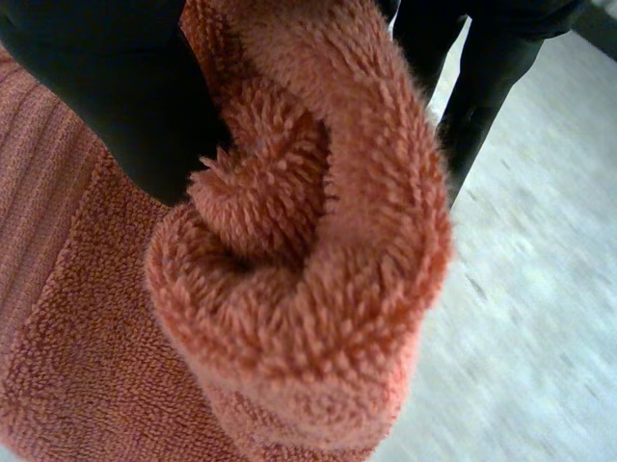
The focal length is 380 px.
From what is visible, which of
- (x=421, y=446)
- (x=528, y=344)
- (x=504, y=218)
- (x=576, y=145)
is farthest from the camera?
(x=576, y=145)

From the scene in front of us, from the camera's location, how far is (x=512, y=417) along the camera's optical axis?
0.533m

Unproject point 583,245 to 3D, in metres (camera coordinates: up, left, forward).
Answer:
(-0.035, -0.533, 0.720)

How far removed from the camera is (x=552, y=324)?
62.1cm

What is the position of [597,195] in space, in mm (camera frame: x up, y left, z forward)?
(68, -617, 795)

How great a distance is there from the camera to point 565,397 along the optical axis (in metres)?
0.567

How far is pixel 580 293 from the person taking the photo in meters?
0.667

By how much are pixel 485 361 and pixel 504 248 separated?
212 millimetres

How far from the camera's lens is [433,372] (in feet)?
1.752

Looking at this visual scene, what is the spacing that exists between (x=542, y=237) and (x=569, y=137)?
1.053 feet

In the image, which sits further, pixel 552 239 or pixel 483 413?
pixel 552 239

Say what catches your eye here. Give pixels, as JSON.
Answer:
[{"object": "salmon terry towel", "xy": [318, 249]}]

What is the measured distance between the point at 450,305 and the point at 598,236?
39.7cm

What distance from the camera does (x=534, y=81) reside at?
0.929 meters

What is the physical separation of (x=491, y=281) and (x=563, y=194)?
12.00 inches

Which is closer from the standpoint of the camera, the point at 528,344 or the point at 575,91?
the point at 528,344

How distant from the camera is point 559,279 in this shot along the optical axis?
66.8cm

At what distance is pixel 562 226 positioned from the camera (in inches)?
28.74
